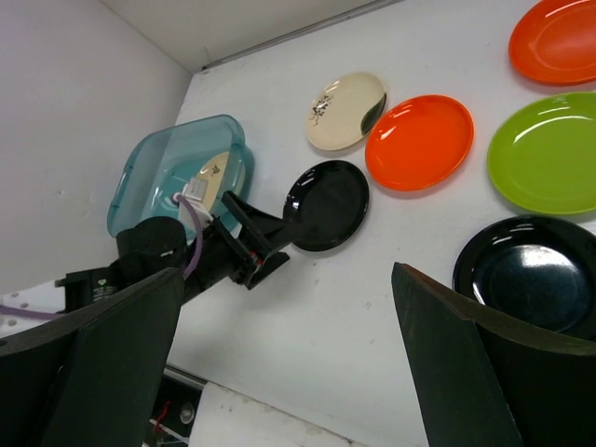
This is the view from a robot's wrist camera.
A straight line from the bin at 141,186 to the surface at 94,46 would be 13.6 in long.
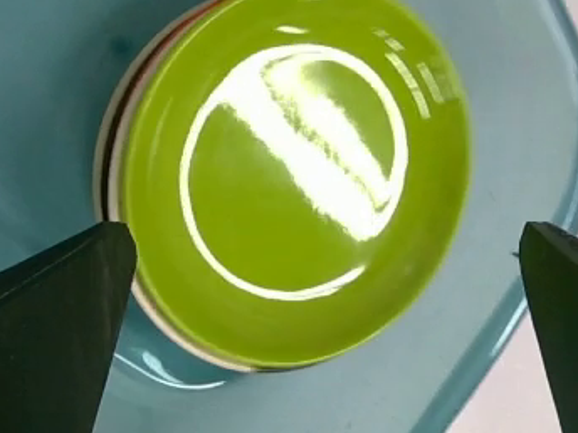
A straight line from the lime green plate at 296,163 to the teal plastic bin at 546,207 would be 8.5 in long.
